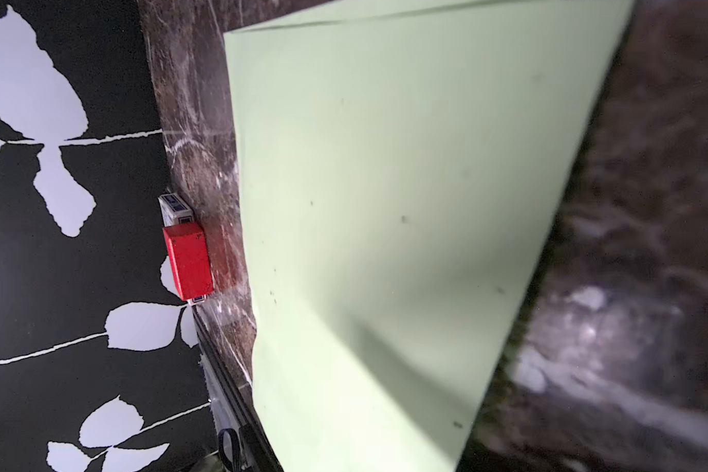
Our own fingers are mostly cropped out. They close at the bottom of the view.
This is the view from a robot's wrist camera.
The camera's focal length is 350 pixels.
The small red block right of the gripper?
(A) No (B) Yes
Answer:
A
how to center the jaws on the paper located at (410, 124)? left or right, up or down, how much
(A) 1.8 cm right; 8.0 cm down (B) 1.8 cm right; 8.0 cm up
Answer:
B
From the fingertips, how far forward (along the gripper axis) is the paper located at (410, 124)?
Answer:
2.1 cm.
